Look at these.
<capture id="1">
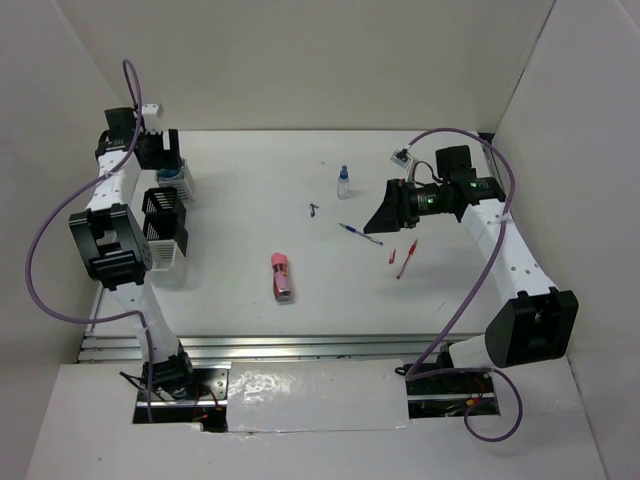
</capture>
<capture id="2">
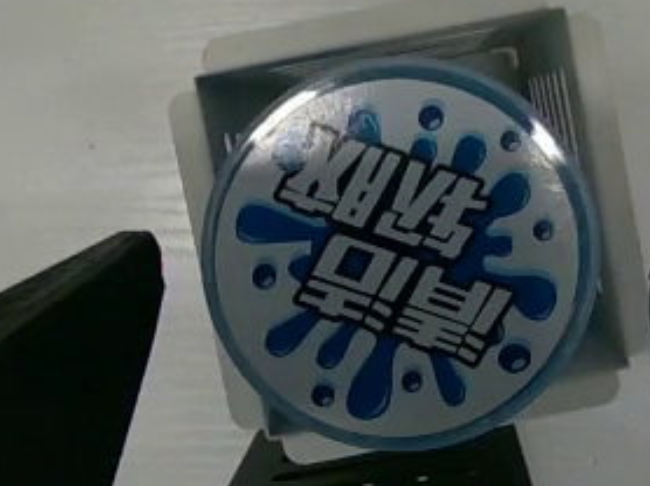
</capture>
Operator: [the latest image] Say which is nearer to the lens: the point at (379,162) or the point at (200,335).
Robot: the point at (379,162)
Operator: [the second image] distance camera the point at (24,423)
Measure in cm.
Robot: 11.1cm
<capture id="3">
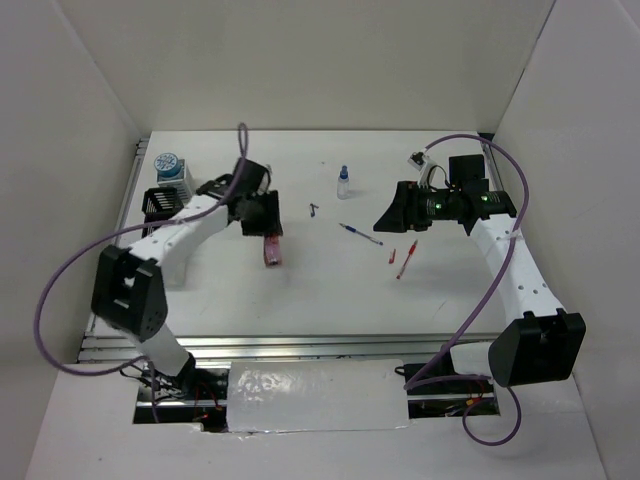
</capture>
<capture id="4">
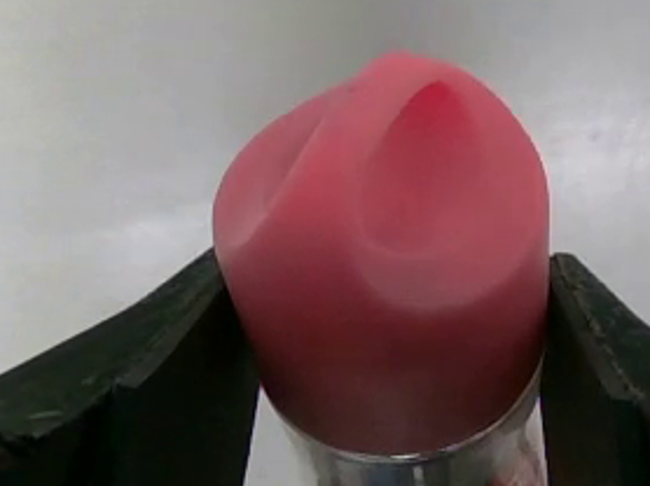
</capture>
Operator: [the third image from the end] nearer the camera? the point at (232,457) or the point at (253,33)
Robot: the point at (253,33)
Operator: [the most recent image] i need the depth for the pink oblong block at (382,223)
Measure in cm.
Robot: 11.5cm
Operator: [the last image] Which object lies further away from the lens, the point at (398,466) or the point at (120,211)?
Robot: the point at (120,211)
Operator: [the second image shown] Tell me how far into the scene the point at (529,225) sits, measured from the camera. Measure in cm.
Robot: 14.3cm
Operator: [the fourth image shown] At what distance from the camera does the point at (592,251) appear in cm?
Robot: 30.0cm
